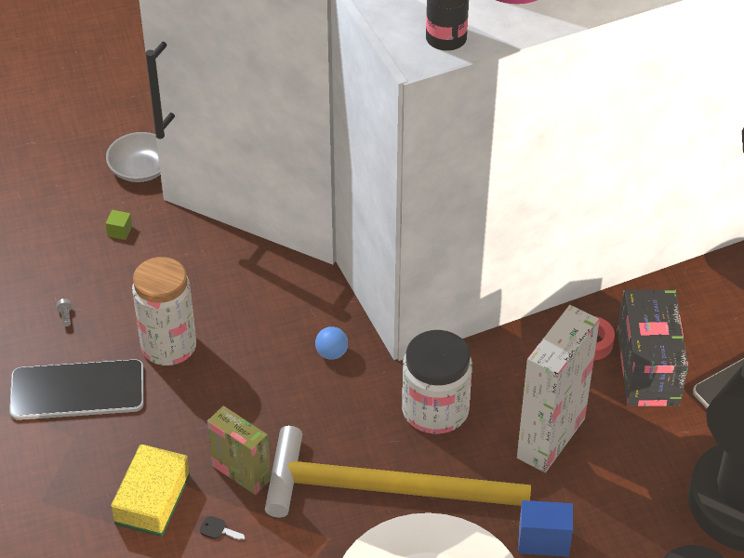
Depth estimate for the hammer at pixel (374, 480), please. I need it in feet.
about 6.6 feet
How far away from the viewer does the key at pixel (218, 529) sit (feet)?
about 6.6 feet
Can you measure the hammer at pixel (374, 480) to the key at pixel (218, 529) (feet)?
about 0.6 feet
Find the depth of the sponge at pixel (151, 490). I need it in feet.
about 6.5 feet
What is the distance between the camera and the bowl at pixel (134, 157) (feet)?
about 7.9 feet
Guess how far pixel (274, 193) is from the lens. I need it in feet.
about 7.3 feet
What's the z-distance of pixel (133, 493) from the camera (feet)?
about 6.5 feet
